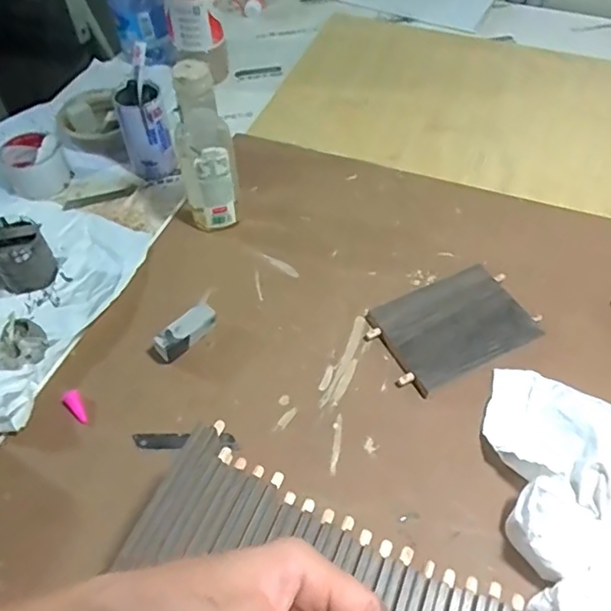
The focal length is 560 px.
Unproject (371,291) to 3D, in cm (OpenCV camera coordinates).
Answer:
(7.7, -1.6, 65.6)

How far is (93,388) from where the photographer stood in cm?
57.5

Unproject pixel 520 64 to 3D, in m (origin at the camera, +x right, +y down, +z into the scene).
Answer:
(0.369, -0.414, 0.971)

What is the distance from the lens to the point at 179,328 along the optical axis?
22.88 inches

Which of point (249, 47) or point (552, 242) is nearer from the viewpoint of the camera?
point (552, 242)

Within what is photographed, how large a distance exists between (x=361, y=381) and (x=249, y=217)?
0.269 metres

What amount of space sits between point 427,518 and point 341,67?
73.5cm

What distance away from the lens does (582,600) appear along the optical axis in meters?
0.406

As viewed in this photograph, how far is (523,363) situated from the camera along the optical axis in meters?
0.591

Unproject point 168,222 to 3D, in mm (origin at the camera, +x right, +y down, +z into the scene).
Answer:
(-177, -107, 729)

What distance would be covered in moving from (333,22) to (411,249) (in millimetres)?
520

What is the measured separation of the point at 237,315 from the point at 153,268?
0.412 ft

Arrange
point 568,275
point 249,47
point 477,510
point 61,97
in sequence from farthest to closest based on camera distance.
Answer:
point 249,47, point 61,97, point 568,275, point 477,510

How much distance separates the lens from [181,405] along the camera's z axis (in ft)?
1.841

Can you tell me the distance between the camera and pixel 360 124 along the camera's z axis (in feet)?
2.841

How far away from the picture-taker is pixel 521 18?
1.109m

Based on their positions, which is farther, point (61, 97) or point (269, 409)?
point (61, 97)

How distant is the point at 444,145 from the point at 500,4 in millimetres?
509

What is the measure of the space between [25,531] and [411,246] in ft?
1.669

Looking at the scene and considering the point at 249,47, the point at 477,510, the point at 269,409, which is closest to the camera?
the point at 477,510

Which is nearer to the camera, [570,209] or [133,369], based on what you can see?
[133,369]

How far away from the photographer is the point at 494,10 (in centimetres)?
112.2

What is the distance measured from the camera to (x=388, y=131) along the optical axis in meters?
0.855
